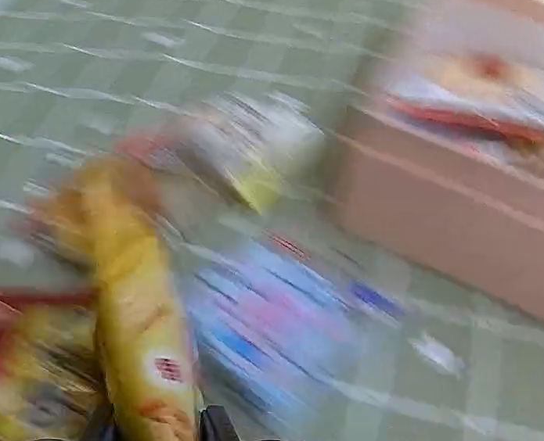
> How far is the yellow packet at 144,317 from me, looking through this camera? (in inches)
5.0 inches
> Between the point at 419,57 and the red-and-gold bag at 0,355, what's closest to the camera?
the red-and-gold bag at 0,355
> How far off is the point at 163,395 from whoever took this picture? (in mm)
116 millimetres
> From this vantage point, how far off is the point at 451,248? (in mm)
235 millimetres
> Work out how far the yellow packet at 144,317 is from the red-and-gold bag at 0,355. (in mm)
106 millimetres
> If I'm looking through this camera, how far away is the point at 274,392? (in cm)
20.1 centimetres
